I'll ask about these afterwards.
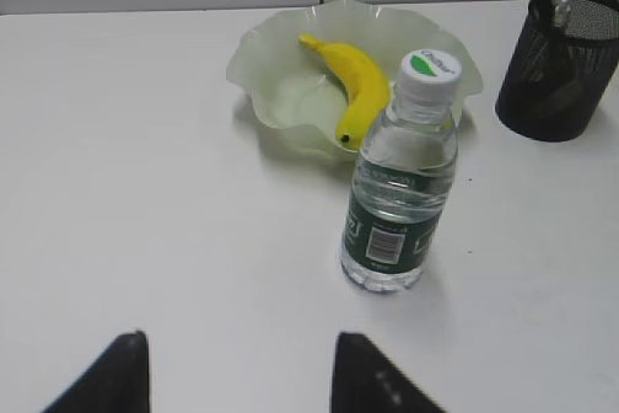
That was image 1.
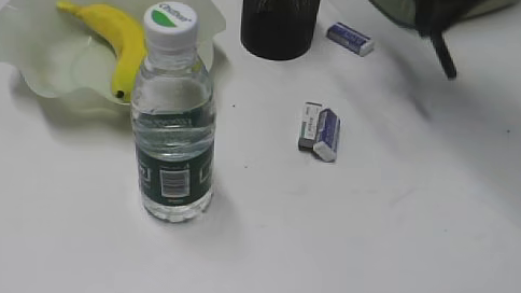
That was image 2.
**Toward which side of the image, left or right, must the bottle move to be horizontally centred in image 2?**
right

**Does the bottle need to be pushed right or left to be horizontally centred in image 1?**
left

